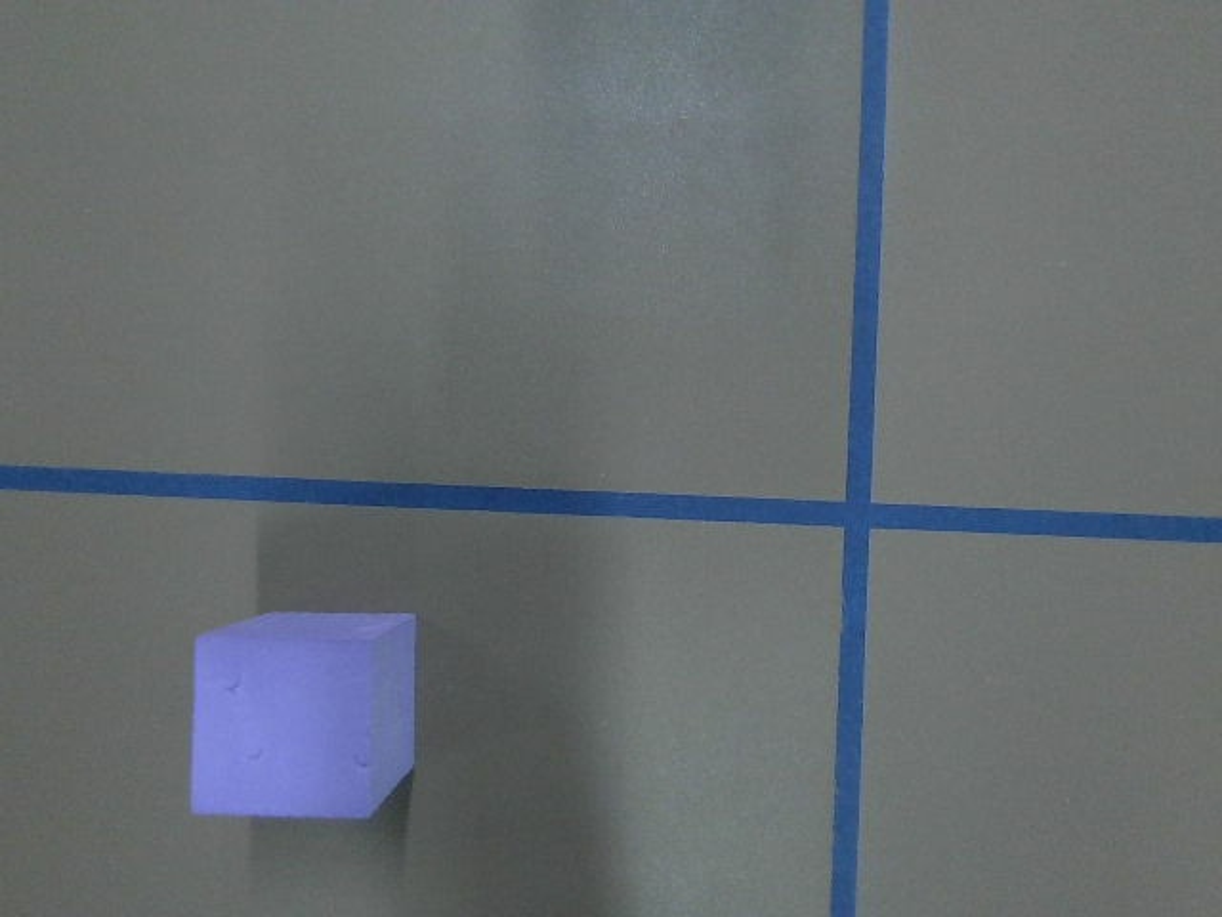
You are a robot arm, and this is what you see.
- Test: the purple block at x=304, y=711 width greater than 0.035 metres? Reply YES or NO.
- YES.
